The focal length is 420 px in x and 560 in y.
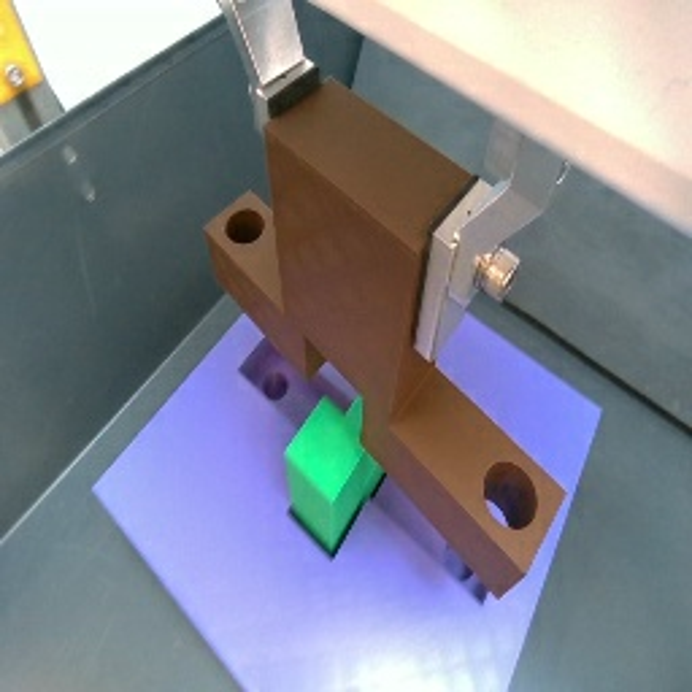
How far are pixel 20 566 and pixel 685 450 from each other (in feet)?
1.595

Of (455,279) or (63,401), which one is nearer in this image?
(455,279)

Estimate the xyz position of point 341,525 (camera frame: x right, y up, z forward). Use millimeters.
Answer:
(2, -74, 230)

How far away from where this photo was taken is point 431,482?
0.154m

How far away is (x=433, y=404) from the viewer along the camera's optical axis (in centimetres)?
16.5

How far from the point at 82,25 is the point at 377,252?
334mm

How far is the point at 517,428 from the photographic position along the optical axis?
27.0 centimetres

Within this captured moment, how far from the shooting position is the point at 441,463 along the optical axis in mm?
153

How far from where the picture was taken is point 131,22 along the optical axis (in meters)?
0.346

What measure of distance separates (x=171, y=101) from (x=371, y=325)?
24.7cm

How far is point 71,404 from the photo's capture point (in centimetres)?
29.8

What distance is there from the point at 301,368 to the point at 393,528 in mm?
95

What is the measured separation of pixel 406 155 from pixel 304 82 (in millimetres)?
39

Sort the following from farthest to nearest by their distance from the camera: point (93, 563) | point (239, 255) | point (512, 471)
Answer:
point (93, 563)
point (239, 255)
point (512, 471)

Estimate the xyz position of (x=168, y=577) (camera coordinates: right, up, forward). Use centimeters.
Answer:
(-9.1, -9.4, 22.6)

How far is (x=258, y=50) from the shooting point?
126mm

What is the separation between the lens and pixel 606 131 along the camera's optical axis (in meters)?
0.063

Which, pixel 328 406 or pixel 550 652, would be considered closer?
pixel 328 406

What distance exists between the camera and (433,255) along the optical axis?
0.106m

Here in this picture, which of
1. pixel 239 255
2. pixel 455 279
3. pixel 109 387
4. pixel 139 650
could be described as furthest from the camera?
pixel 109 387

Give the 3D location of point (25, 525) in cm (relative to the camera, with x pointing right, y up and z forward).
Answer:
(-21.5, -9.3, 28.8)

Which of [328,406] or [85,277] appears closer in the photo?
[328,406]

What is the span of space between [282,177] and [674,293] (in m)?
0.337
